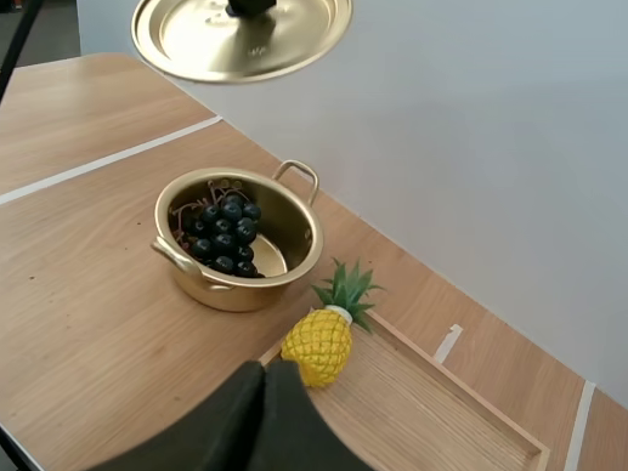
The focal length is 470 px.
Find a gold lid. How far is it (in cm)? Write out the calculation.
Location: (186, 34)
Edges: (133, 31), (351, 9)
Span in the image = sqrt((351 - 133)^2 + (31 - 9)^2) = 219 px
Actual span: about 16.5 cm
Depth = focal length * actual span / span in the image = 470 * 16.5 / 219 = 35.4 cm
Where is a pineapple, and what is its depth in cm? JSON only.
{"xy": [317, 342], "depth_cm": 39.9}
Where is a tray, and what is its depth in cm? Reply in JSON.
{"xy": [399, 409], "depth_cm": 44.3}
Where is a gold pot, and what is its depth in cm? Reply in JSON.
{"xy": [288, 243], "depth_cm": 52.6}
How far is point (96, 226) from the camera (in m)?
0.49
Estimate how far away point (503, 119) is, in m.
0.48
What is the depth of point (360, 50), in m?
0.53
